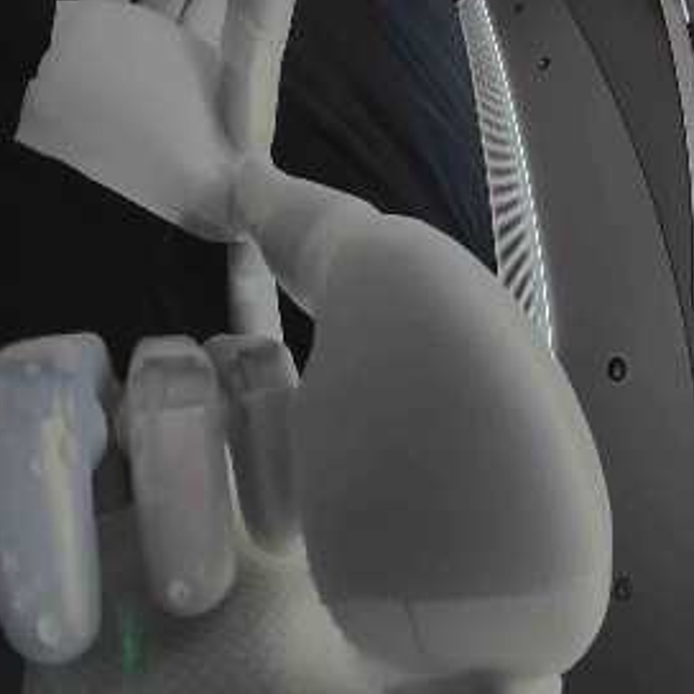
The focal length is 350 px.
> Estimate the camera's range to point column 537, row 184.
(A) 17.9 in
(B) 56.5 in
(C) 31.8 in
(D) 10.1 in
B
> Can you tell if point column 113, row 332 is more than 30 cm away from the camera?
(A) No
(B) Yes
B
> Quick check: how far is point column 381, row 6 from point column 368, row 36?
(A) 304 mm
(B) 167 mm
A
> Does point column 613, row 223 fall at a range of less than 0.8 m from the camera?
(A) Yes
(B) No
B
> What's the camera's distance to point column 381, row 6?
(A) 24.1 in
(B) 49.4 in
B
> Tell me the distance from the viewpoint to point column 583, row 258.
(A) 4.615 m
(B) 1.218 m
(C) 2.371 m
B
